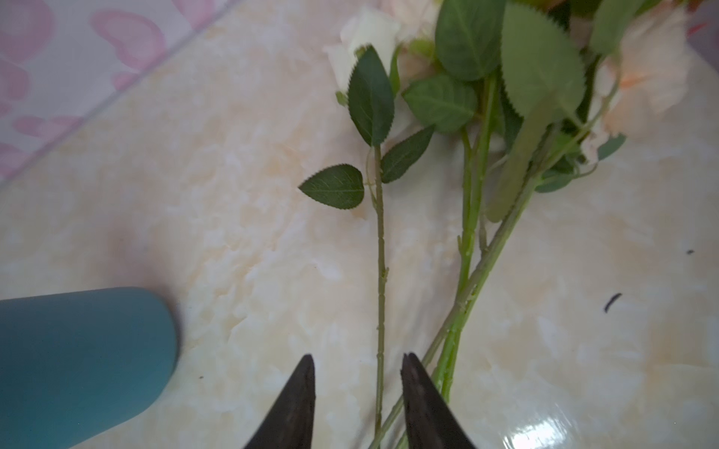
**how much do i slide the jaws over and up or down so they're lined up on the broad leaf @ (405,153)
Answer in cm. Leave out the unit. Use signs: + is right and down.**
(3.4, -5.3)

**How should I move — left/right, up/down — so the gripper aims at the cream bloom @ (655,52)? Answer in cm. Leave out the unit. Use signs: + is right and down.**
(13.2, -10.2)

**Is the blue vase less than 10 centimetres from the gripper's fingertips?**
no

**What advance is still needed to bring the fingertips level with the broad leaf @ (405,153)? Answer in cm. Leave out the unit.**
10.4

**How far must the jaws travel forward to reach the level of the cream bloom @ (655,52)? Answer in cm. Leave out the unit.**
6.7

